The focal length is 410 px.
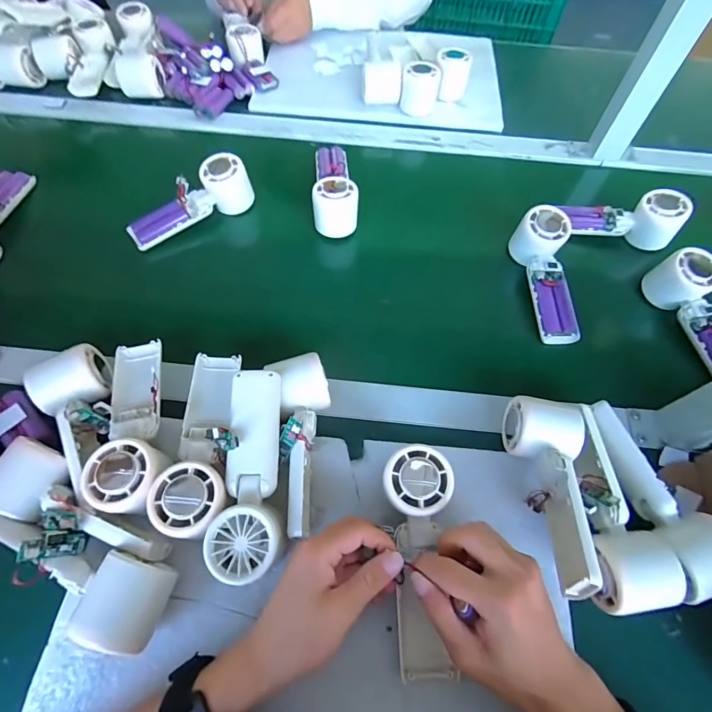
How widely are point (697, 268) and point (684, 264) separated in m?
0.01

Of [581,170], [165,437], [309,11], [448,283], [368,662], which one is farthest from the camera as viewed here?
[309,11]

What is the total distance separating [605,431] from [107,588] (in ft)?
1.43

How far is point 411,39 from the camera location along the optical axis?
72.0 centimetres

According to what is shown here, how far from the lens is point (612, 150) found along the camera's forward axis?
60.5 centimetres

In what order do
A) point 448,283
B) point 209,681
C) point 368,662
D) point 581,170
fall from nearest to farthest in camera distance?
1. point 209,681
2. point 368,662
3. point 448,283
4. point 581,170

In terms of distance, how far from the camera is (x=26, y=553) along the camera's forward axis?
11.43 inches

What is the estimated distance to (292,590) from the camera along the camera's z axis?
27.8 cm

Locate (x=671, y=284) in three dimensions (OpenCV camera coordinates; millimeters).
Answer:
(360, -82, 466)

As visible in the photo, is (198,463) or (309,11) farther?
(309,11)

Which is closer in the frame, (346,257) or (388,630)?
(388,630)

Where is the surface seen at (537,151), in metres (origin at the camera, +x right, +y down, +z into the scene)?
(0.281, -0.316, 0.632)

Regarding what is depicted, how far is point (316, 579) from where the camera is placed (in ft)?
0.90

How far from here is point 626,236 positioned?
53.5cm

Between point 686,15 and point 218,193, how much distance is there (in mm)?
586

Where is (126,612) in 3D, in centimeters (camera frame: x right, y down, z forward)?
(-16.4, 18.4, 29.2)

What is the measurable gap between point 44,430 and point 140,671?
0.752ft

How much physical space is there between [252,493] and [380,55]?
2.189ft

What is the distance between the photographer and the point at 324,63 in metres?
0.71

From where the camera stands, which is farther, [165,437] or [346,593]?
[165,437]

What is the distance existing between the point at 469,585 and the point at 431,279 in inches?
14.99

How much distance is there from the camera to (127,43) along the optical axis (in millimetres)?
693

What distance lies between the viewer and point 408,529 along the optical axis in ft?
1.09
